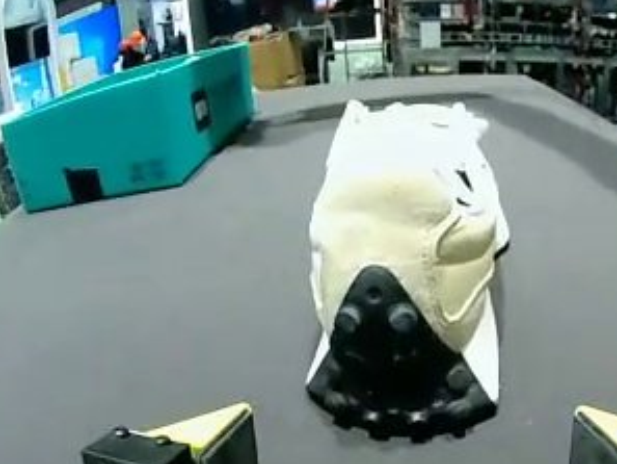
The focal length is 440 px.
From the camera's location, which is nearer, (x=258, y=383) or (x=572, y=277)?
(x=258, y=383)

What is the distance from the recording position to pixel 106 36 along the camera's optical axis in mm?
5538

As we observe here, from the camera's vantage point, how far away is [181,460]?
7.2 cm

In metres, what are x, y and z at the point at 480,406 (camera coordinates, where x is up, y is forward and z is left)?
(-0.076, 0.168, -0.071)

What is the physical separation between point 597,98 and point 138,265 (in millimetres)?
2860

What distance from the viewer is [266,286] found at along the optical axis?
30.9 cm

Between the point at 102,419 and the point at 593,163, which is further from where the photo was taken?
the point at 593,163

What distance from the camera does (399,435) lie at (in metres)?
0.18

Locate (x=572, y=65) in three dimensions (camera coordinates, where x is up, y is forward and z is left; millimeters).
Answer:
(1049, 2167, -1513)

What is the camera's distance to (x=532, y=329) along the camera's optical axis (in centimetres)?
21.9

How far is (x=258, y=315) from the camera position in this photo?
0.921 feet

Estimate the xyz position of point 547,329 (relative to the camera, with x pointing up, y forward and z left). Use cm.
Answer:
(-5.5, 21.5, -13.1)

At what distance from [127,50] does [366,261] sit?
6.43 metres

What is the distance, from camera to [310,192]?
1.456 ft

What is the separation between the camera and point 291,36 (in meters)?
3.55

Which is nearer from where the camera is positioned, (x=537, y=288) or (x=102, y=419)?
(x=102, y=419)

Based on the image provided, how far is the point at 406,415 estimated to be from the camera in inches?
6.71

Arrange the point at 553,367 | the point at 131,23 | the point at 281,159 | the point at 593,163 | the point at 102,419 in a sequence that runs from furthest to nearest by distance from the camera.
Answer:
the point at 131,23
the point at 281,159
the point at 593,163
the point at 102,419
the point at 553,367

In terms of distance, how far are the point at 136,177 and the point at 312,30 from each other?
407.7cm

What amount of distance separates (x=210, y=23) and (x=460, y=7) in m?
3.74

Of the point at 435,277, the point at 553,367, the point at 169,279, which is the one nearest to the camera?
the point at 435,277

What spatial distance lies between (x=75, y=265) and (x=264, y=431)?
303 mm

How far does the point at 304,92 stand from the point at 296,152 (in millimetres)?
474
